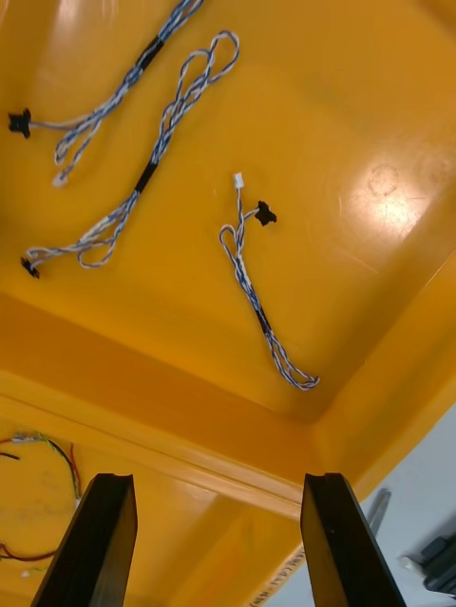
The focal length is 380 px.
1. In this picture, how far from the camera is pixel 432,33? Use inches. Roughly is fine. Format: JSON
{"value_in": 8}
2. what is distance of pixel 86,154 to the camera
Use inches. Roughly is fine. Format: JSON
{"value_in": 9}
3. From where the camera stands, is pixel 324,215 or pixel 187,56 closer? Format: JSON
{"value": "pixel 187,56"}
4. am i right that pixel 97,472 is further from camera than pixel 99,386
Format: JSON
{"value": true}
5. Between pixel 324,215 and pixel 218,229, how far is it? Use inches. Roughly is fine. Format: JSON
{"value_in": 3}
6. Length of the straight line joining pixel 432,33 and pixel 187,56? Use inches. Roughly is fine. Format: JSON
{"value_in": 5}
